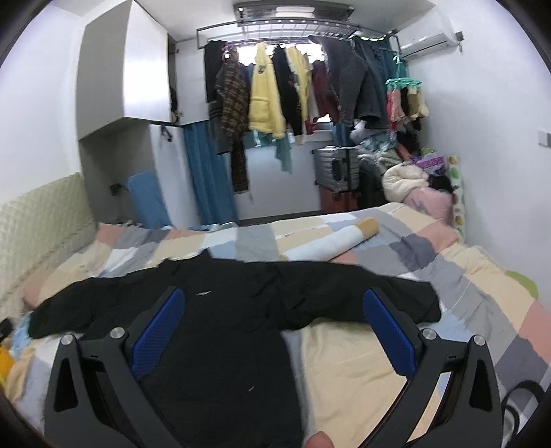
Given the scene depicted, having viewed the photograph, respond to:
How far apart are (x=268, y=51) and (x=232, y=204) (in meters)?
1.656

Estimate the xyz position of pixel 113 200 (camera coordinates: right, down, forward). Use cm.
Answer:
(-128.6, -21.8, 136.3)

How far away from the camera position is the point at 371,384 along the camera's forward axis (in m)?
0.277

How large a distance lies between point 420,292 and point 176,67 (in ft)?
8.659

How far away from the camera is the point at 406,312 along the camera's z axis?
372 mm

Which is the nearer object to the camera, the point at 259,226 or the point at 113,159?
the point at 259,226

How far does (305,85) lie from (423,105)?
1062mm

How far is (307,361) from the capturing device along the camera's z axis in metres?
0.337

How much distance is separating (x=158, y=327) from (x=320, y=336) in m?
0.406

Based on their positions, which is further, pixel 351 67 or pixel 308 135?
pixel 308 135

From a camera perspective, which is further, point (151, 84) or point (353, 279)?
point (151, 84)

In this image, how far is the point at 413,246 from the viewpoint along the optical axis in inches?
25.16

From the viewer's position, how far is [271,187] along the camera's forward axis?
7.936 feet

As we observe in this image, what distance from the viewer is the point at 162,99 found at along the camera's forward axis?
1.371m

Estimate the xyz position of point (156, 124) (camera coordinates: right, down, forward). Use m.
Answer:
(-0.912, -0.807, 1.345)

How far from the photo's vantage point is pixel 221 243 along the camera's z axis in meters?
0.899

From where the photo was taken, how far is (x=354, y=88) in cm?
118.6
